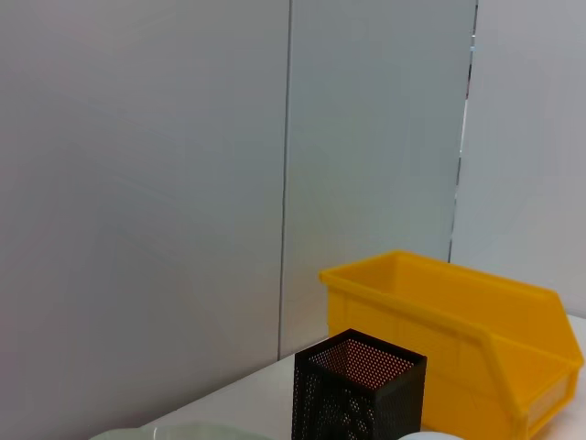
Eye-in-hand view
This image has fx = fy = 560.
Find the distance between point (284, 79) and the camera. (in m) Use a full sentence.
Point (284, 79) appears at a camera distance of 0.573m.
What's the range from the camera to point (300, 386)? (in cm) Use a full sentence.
Point (300, 386) appears at a camera distance of 41.3cm.
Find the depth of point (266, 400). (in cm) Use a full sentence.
Seen from the camera, point (266, 400) lies at a depth of 55.8cm.
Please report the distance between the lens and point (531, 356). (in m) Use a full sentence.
Seen from the camera, point (531, 356) lies at a depth of 0.549m.
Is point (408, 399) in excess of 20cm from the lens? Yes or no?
Yes.
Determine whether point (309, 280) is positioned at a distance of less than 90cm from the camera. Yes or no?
Yes.
